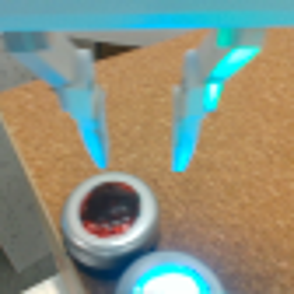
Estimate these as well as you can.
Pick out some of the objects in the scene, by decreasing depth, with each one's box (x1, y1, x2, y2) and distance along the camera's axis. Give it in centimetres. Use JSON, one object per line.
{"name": "silver round button", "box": [63, 172, 158, 270], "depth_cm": 24.8}
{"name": "silver round button", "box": [116, 252, 224, 294], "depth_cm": 21.8}

